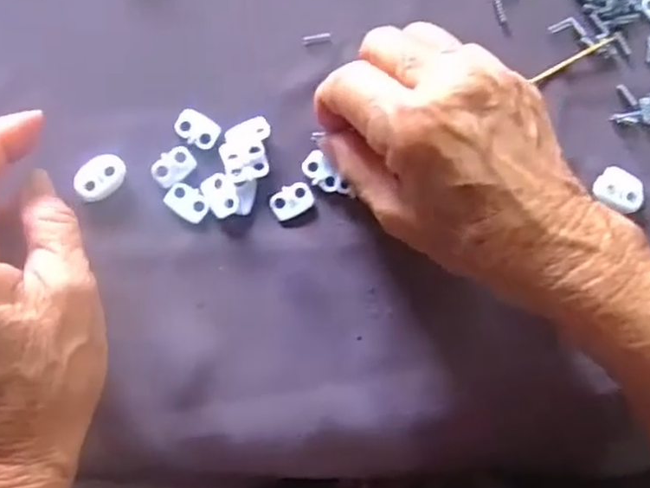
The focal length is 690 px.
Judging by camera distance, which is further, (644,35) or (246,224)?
(644,35)

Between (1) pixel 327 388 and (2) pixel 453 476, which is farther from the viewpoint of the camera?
(2) pixel 453 476

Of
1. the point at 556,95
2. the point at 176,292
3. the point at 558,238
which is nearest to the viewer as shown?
the point at 558,238

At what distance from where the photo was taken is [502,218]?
0.797ft

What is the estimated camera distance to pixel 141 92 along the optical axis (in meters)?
0.299

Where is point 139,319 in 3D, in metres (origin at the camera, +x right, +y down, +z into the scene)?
(-0.079, 0.032, 0.289)

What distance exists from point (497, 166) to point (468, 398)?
12.0 cm

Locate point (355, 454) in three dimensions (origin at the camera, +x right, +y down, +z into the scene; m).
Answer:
(0.013, 0.094, 0.309)

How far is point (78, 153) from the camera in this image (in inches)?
11.41

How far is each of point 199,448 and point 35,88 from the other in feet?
0.563

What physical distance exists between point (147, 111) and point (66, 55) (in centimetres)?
4.3

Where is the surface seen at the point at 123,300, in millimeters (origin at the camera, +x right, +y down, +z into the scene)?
(-86, 24, 289)

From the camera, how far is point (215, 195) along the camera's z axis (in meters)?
0.299

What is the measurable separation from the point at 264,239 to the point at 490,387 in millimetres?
120

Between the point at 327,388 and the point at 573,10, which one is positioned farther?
the point at 573,10

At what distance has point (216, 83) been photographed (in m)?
0.303

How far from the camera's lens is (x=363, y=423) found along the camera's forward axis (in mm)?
304

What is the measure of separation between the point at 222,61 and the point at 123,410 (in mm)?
157

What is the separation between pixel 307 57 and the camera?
30.9 centimetres

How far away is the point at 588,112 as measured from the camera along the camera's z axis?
0.329 m

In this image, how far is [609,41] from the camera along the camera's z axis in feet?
1.085

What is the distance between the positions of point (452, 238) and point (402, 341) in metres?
0.072

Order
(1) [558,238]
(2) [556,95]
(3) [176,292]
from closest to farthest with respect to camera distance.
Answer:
(1) [558,238], (3) [176,292], (2) [556,95]
